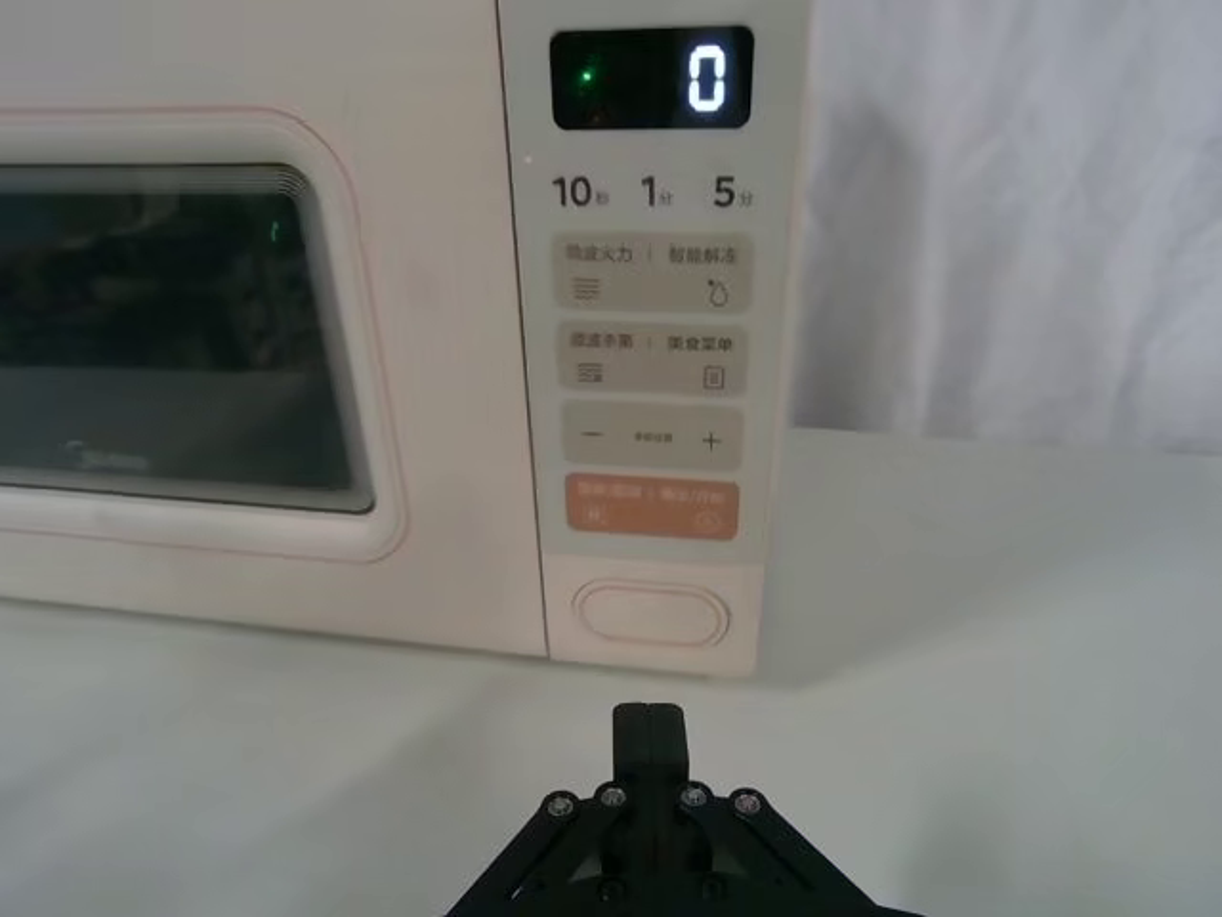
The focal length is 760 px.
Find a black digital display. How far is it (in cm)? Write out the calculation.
Location: (638, 77)
Edge pixels: (552, 78), (751, 78)
Size in pixels = 751 - 552 = 199 px
Actual size: about 5.2 cm
Depth = focal length * actual size / size in pixels = 760 * 5.2 / 199 = 19.9 cm
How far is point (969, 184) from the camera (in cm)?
48.8
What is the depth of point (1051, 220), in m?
0.487
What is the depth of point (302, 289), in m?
0.245
